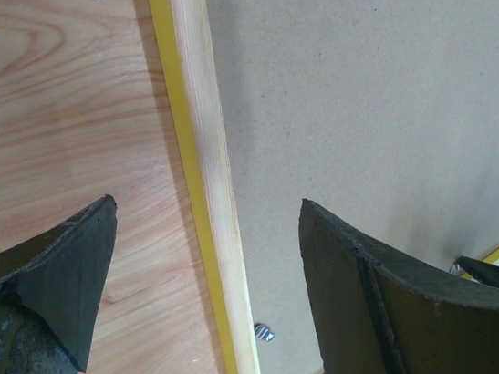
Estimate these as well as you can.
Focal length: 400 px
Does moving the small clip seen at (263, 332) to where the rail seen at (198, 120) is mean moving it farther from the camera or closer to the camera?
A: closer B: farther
A: closer
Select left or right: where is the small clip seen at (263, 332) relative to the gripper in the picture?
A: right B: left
A: right
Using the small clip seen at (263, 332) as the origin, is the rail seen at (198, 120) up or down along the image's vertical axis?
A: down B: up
B: up
